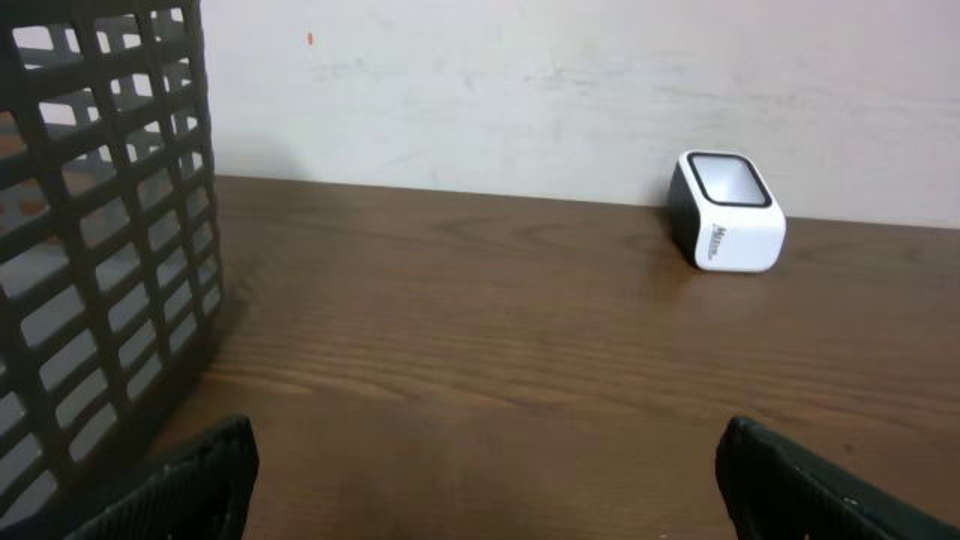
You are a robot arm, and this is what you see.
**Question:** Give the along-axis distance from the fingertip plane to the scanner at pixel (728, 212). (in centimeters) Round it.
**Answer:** 37 centimeters

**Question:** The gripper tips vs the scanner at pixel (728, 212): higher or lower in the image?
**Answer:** lower

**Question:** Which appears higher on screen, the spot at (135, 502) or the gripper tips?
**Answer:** the gripper tips

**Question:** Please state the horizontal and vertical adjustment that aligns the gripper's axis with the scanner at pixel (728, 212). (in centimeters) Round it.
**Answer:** right: 23 centimeters, then down: 8 centimeters

